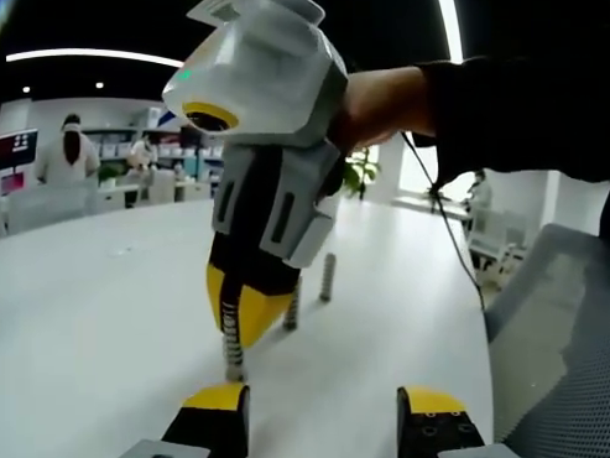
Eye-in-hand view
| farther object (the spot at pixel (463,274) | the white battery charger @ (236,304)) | no white battery charger visible |
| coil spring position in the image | (233,357) |
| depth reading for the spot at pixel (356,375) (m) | 0.183 |
